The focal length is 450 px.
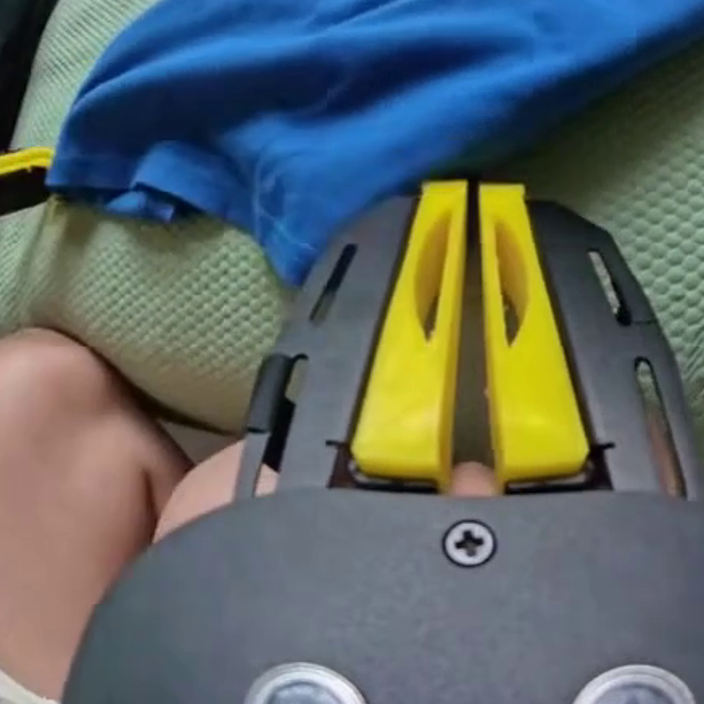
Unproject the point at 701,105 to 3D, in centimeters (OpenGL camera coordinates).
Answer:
(15.3, 10.1, -13.4)

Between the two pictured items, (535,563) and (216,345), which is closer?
(535,563)

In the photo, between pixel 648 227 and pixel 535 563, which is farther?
pixel 648 227

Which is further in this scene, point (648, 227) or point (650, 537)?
point (648, 227)

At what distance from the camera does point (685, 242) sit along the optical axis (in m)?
0.14

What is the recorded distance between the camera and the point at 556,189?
16.3 centimetres

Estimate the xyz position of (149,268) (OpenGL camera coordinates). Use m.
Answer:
(-0.115, 0.039, -0.246)

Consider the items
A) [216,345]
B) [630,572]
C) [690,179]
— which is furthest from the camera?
[216,345]

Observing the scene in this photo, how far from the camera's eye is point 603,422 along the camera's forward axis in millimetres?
64

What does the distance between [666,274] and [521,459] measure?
13.6 centimetres

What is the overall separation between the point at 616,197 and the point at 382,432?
5.88 inches

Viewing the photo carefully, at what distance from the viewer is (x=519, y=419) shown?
6.8 cm

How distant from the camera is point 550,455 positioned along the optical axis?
0.209 feet

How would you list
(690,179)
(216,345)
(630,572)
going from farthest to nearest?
(216,345) → (690,179) → (630,572)

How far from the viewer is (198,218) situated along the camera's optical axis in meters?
0.23

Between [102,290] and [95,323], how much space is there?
0.070 feet

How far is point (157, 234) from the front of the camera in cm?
24.3

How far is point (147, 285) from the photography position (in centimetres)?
24.7

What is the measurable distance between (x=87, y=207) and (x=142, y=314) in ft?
0.30

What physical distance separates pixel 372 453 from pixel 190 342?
0.19 m

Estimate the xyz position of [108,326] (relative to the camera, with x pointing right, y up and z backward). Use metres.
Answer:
(-0.148, 0.006, -0.265)

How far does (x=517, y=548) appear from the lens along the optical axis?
0.169 ft

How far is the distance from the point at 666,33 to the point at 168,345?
0.945ft
